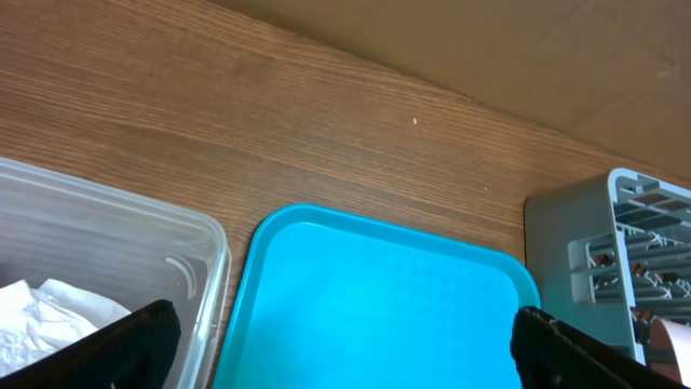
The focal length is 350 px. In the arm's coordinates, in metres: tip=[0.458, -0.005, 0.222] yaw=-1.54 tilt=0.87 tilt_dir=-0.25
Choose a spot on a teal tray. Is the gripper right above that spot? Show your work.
Teal tray: pixel (378, 303)
Spot straight below the gripper: (262, 326)
Offset right in the image ~ 0.106 m
Offset up in the image ~ 0.022 m
Image right, in the arm's axes = (cos(yaw), sin(yaw)) = (cos(-1.54), sin(-1.54)) = (0.031, -1.000)
Image up, in the arm's axes = (-sin(yaw), cos(yaw)) = (1.000, 0.031)
Move = offset right * image right + offset up * image up = 0.106 * (0.031, -1.000) + 0.022 * (1.000, 0.031) = (0.025, -0.105) m
New position = tip + move = (0.458, -0.005) + (0.025, -0.105) = (0.483, -0.110) m
Distance to move = sqrt(0.025**2 + (-0.105)**2) = 0.108 m
Lined up (within 0.02 m)? 0.108 >= 0.02, so no
